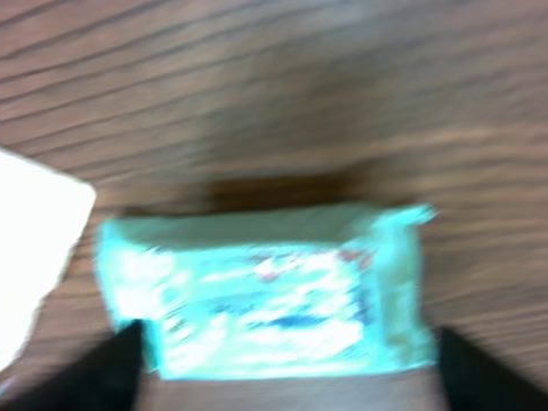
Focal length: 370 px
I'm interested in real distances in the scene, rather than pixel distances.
Q: How far do you reckon point x=263, y=90 is from point x=90, y=38?
A: Approx. 6.6 centimetres.
Q: Now find how far point x=33, y=281 is from point x=246, y=151.
A: Approx. 10.5 centimetres.
Q: What depth does the camera see point x=246, y=151 at?
A: Approx. 14.7 centimetres.
Q: Camera distance of point x=303, y=191?
A: Approx. 15.1 centimetres.
Q: What is the distance between the camera and point x=90, y=38?
A: Approx. 13.9 centimetres.
Q: i need the depth for point x=33, y=281
A: Approx. 15.9 centimetres.
